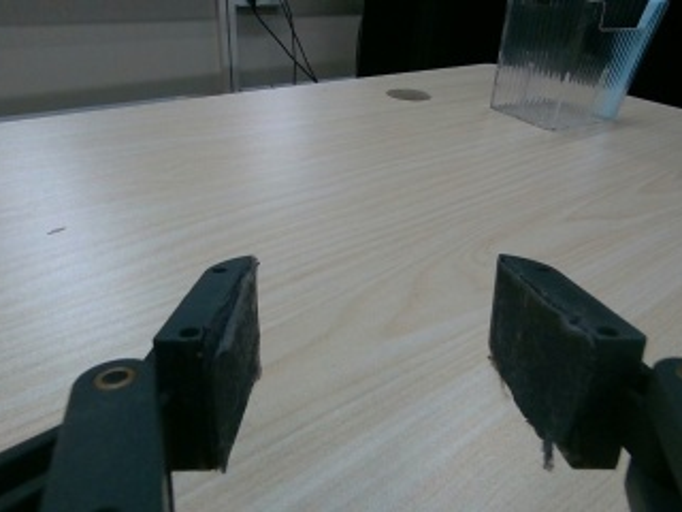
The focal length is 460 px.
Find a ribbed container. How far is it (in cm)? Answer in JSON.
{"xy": [576, 41], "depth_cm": 37.1}
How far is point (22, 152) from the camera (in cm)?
31.5
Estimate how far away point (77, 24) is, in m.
1.160
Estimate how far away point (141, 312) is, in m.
0.192
